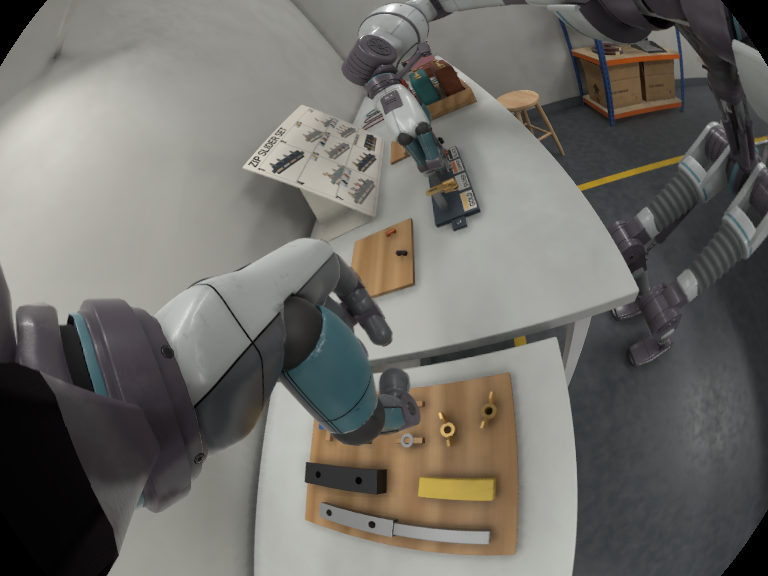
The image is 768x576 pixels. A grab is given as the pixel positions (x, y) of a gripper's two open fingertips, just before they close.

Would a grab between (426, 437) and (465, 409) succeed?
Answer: Yes

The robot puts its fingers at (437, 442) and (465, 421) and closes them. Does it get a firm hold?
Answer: Yes

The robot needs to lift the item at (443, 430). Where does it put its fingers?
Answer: [[436, 440], [463, 418]]

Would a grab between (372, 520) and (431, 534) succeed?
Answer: No

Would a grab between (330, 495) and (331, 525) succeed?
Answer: No

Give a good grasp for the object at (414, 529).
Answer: [[394, 543], [396, 509]]

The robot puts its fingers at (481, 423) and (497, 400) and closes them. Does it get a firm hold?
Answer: No

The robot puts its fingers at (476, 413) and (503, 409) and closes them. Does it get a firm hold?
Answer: Yes

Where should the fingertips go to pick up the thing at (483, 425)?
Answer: [[472, 413], [507, 409]]

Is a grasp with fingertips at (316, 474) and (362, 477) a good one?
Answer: No

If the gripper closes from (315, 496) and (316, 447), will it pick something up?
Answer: No

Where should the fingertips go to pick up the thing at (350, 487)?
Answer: [[345, 495], [347, 458]]

